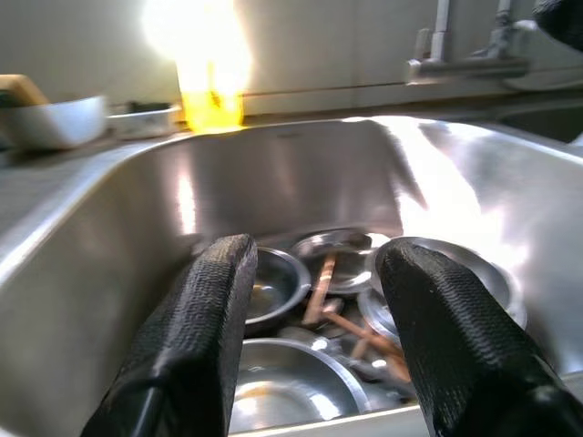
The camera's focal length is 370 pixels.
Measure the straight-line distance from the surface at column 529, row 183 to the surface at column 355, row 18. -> 33.7 centimetres.
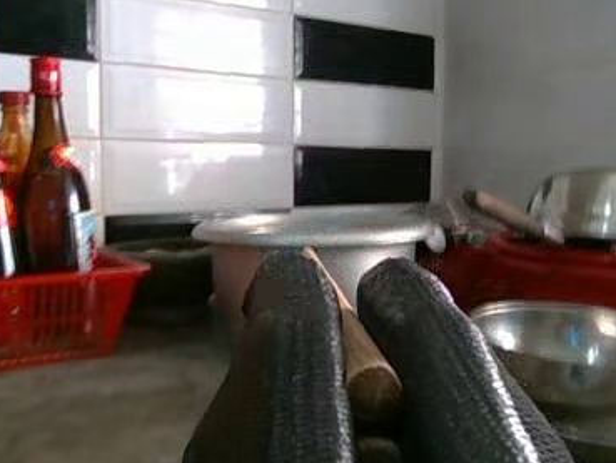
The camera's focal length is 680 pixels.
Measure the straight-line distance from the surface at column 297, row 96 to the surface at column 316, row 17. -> 12.1 centimetres.
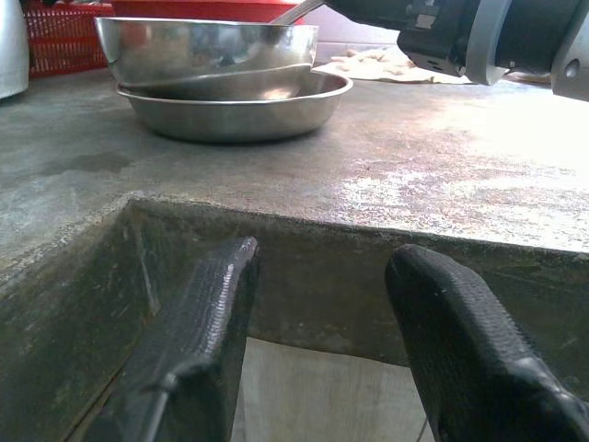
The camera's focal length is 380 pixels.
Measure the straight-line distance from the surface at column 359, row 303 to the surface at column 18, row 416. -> 13.3 centimetres.
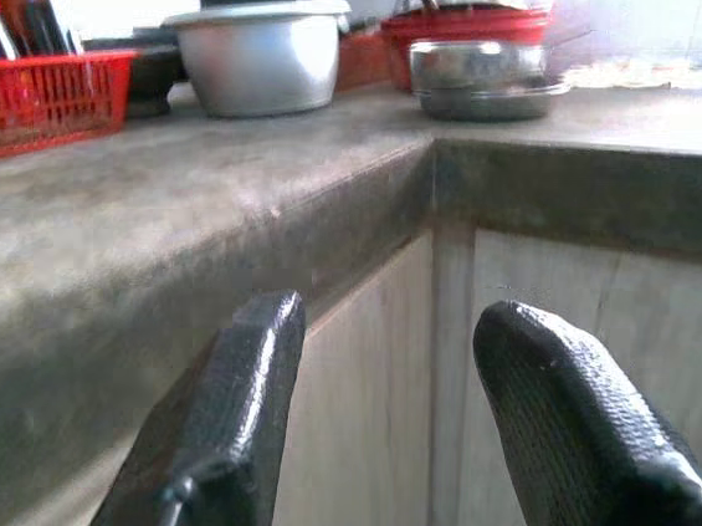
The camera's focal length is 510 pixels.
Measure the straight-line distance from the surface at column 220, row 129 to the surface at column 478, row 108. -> 28.2 centimetres.
